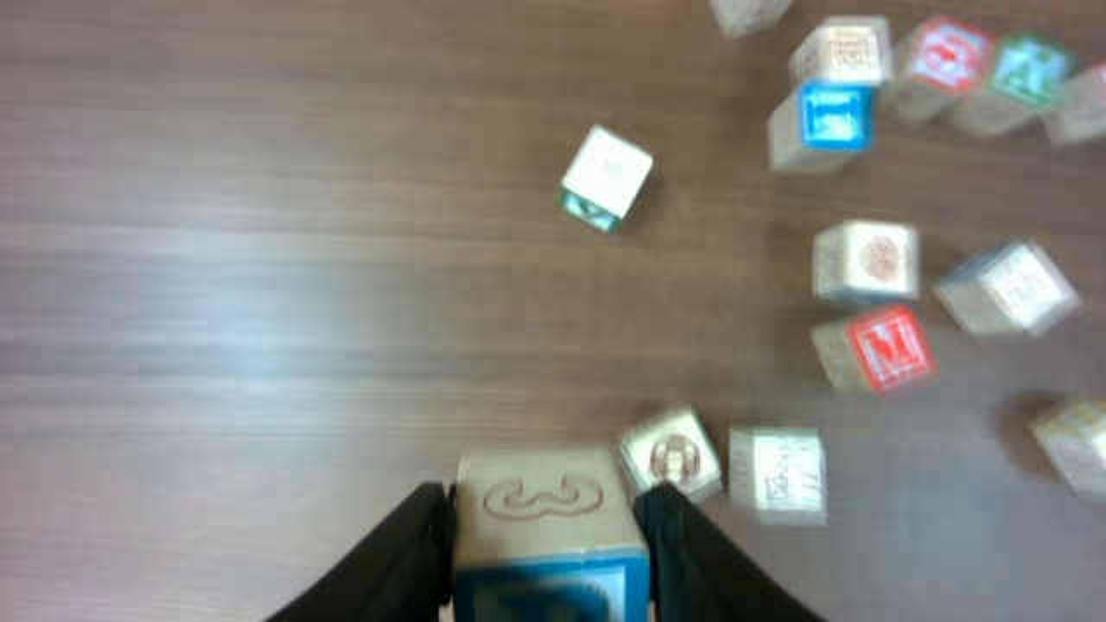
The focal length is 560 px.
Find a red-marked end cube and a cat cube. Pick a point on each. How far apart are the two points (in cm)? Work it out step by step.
Red-marked end cube: pixel (889, 342), depth ≈ 24.1 cm
Cat cube: pixel (605, 178), depth ≈ 24.4 cm
Gap across the image ≈ 14.2 cm
Depth gap = 24.4 - 24.1 = 0.3 cm
Distance = sqrt(gap across the image^2 + depth gap^2) = sqrt(14.2^2 + 0.3^2) = 14.2 cm
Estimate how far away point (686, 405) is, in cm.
26.4
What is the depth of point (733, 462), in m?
0.253
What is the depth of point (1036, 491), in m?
0.269
